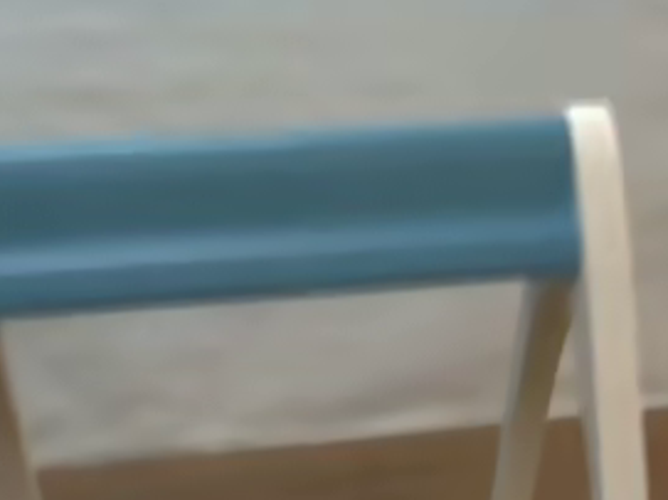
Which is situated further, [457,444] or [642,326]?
[642,326]

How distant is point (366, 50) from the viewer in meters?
0.639

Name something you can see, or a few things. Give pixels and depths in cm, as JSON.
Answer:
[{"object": "pipette stand", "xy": [257, 217], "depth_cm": 34.0}]

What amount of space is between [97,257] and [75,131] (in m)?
0.312

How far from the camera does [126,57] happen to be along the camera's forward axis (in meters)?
0.606

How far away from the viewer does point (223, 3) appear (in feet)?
2.015

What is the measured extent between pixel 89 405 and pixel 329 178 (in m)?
0.385

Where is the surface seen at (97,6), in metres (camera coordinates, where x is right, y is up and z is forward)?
(-0.174, 0.178, 0.597)

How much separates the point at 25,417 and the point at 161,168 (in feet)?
1.257

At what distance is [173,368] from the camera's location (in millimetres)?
648

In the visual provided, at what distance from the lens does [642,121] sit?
691 mm

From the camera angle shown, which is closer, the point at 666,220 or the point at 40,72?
the point at 40,72

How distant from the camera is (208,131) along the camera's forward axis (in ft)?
2.050

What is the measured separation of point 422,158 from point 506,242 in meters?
0.052

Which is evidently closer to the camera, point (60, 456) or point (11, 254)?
point (11, 254)

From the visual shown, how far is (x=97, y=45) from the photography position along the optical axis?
0.601 metres

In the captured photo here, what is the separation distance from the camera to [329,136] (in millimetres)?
350

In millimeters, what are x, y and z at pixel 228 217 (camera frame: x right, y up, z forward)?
(-45, 13, 338)
